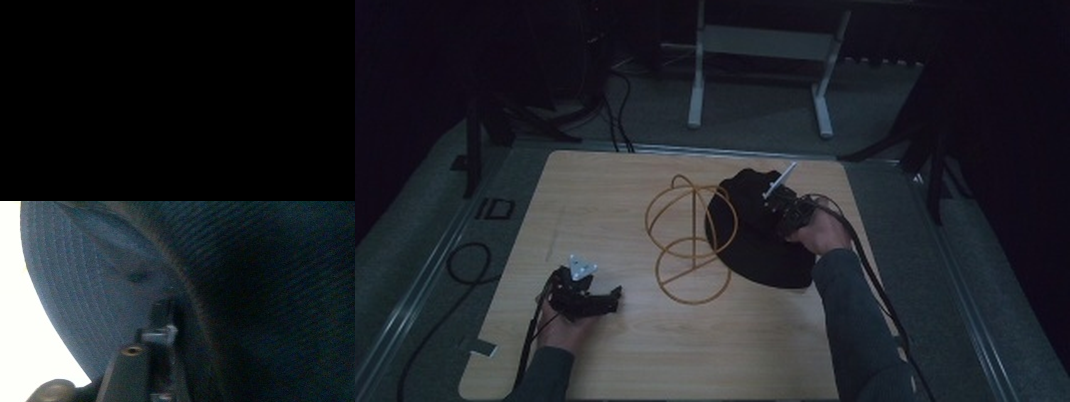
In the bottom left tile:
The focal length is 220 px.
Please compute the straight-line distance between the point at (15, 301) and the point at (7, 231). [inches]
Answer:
2.1 inches
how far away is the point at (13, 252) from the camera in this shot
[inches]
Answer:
6.2 inches
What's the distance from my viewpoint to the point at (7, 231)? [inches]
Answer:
6.1 inches
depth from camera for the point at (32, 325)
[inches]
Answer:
6.4 inches
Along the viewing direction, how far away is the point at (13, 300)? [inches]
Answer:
6.3 inches
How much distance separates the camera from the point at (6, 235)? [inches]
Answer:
6.2 inches
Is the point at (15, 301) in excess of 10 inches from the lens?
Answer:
no
